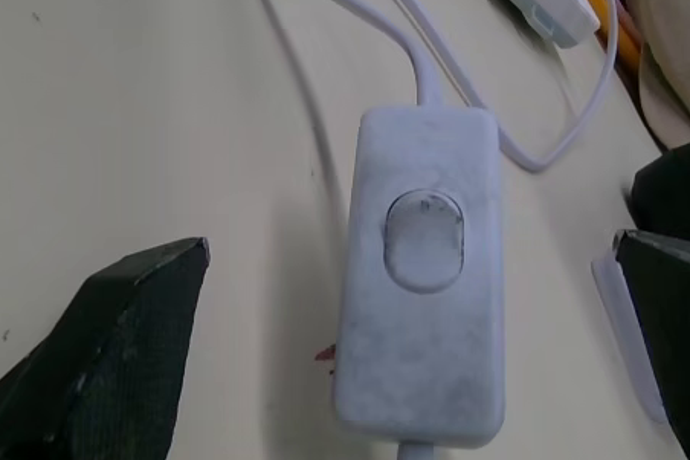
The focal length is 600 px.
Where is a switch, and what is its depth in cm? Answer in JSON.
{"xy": [422, 277], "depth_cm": 9.6}
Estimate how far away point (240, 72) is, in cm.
15.4
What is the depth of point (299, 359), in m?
0.123
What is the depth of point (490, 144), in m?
0.110
